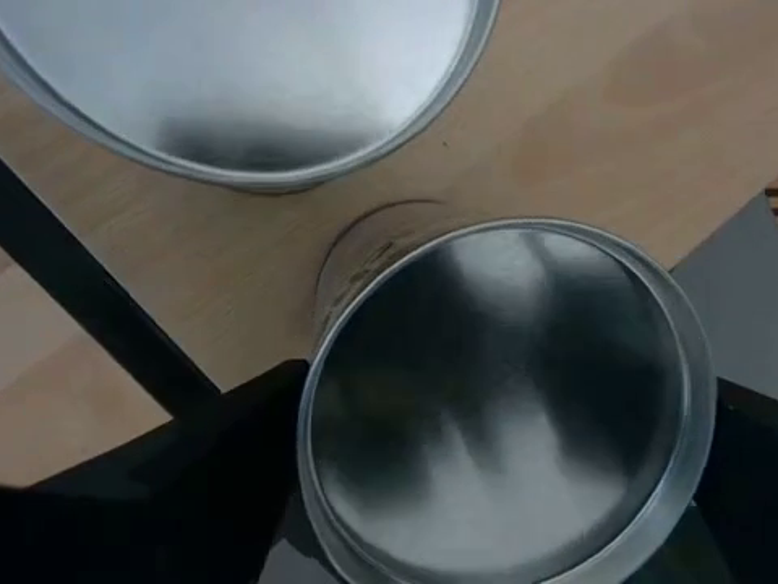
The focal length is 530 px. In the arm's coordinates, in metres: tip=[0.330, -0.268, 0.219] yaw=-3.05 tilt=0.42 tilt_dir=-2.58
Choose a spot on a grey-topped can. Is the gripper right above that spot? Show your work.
Grey-topped can: pixel (506, 390)
Spot straight below the gripper: (492, 388)
Error right in the image ~ -0.003 m
Error up in the image ~ 0.003 m
Image right, in the arm's axes = (cos(yaw), sin(yaw)) = (cos(-3.05), sin(-3.05)) = (-0.996, -0.091)
Image up, in the arm's axes = (-sin(yaw), cos(yaw)) = (0.091, -0.996)
Move = error right * image right + error up * image up = -0.003 * (-0.996, -0.091) + 0.003 * (0.091, -0.996) = (0.003, -0.003) m
Goal = tip + move = (0.330, -0.268) + (0.003, -0.003) = (0.333, -0.271) m
Length of the move = sqrt(0.003**2 + (-0.003)**2) = 0.004 m
Lined up (within 0.02 m)? 0.004 < 0.02, so yes
